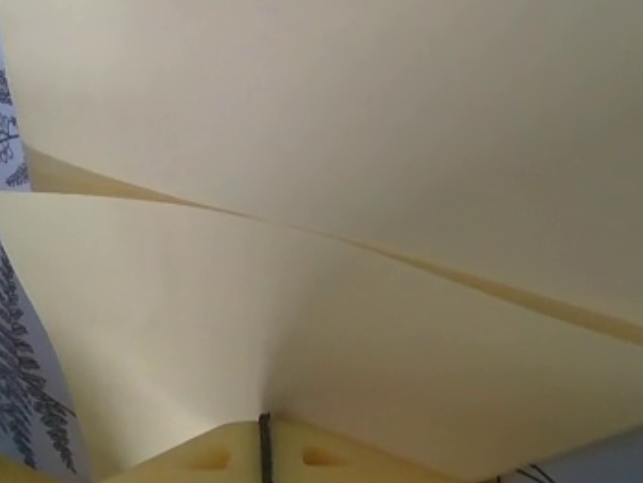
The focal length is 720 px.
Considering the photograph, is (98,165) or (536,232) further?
(98,165)

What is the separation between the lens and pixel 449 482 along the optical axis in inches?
3.00

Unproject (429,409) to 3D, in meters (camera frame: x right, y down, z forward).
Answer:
(0.011, 0.017, 0.077)

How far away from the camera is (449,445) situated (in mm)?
77

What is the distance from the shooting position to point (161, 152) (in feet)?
0.293

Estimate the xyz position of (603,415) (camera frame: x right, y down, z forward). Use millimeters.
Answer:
(24, 15, 66)

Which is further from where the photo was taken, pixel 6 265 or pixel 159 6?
pixel 6 265

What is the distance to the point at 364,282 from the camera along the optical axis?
0.250 feet

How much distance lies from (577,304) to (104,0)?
0.210 ft

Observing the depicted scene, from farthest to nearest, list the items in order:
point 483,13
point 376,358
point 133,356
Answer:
point 133,356 > point 376,358 > point 483,13

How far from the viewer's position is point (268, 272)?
0.278 ft

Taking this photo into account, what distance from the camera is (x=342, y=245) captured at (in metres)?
0.077

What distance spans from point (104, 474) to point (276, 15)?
9.4cm

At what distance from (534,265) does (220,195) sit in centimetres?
3.8

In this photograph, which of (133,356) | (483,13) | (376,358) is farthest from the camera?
(133,356)

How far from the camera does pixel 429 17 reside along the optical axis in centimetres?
6.1

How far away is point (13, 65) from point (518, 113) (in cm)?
7.8

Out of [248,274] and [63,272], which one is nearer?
[248,274]

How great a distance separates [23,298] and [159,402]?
37 millimetres

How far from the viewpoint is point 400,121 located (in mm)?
67

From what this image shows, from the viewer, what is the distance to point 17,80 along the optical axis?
0.104 m

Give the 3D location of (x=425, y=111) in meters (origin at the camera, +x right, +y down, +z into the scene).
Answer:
(0.009, -0.012, 0.065)

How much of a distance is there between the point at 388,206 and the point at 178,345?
0.143 ft
